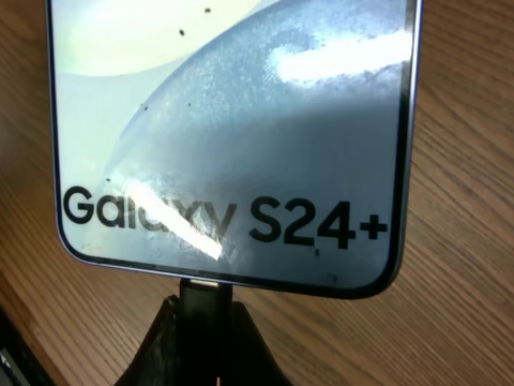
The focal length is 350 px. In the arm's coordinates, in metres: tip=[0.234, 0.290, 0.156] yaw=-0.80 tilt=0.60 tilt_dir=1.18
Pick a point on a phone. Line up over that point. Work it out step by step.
Phone: pixel (233, 101)
Going straight down, the gripper lands at: (214, 319)
Offset right in the image ≈ 0.011 m
Offset up in the image ≈ 0.049 m
Image right, in the arm's axes = (cos(yaw), sin(yaw)) = (cos(-0.80), sin(-0.80)) = (0.697, -0.717)
Image up, in the arm's axes = (-sin(yaw), cos(yaw)) = (0.717, 0.697)
Move = offset right × image right + offset up × image up = 0.011 × (0.697, -0.717) + 0.049 × (0.717, 0.697) = (0.043, 0.026) m
Goal = tip + move = (0.234, 0.290) + (0.043, 0.026) = (0.277, 0.316) m
Distance to move = √(0.043² + 0.026²) = 0.050 m
Lined up to begin with (within 0.02 m)? 0.050 ≥ 0.02, so no
